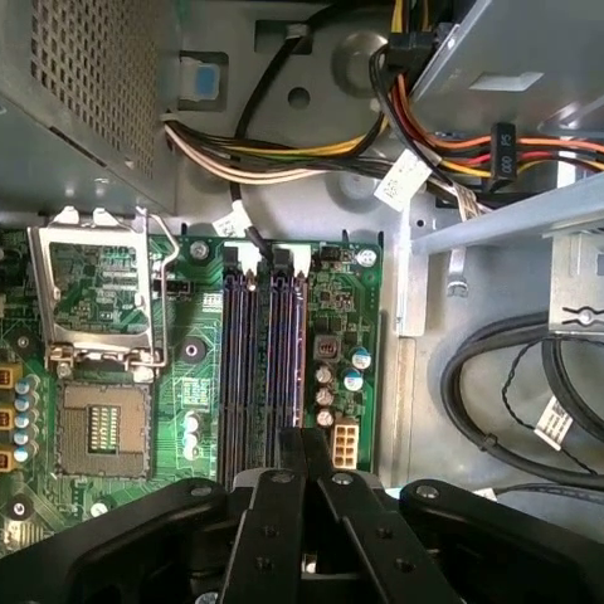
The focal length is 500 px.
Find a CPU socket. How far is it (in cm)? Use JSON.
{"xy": [102, 429], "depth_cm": 21.9}
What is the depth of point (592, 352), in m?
0.226
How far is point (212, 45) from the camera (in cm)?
22.2
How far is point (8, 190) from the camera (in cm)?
17.2
